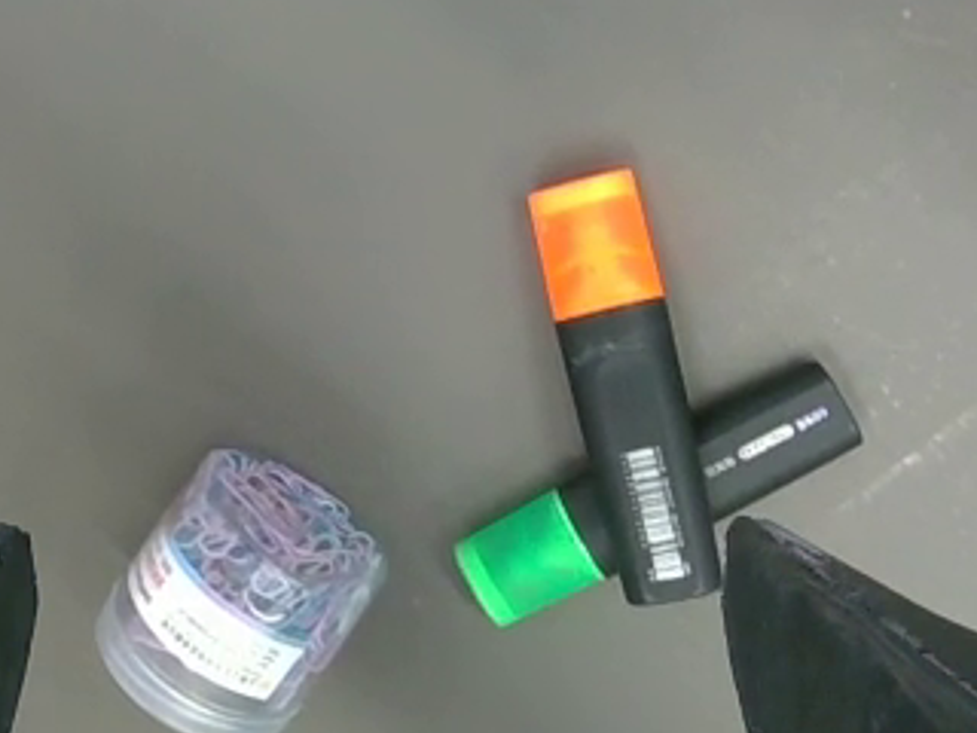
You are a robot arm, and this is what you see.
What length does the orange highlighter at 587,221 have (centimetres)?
Probably 10.4 cm.
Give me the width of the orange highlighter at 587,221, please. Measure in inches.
My estimate is 1.0 in.
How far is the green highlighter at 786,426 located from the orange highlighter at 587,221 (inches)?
They're about 2.8 in apart.
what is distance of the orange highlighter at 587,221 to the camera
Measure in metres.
0.290 m from the camera.
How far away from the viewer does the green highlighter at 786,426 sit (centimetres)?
29.4 cm, roughly.
